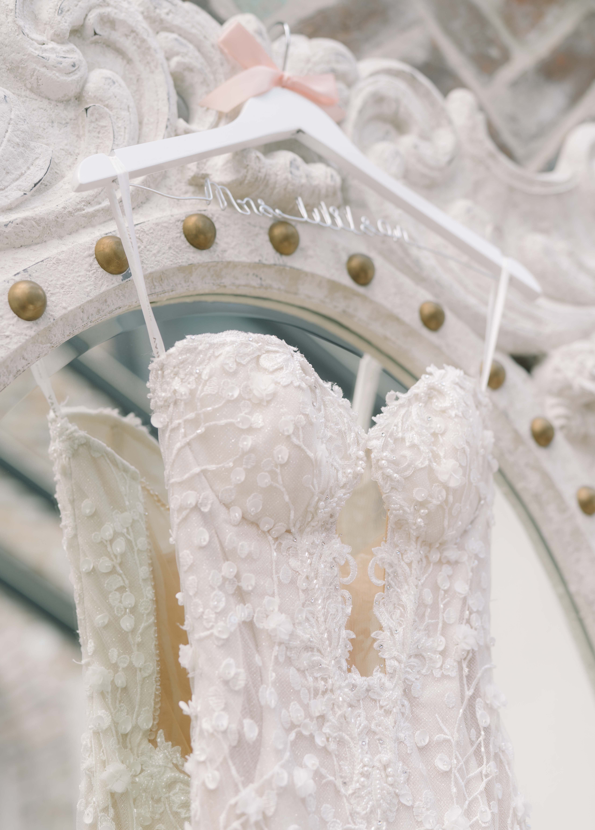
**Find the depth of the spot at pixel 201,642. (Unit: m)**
0.80 metres

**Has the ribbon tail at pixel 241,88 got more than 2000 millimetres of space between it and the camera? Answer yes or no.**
no

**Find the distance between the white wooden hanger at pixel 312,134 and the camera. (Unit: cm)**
101 centimetres

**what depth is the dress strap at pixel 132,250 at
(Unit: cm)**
87 centimetres

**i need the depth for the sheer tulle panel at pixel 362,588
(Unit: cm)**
91 centimetres

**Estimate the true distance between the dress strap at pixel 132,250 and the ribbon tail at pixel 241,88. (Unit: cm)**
23 centimetres

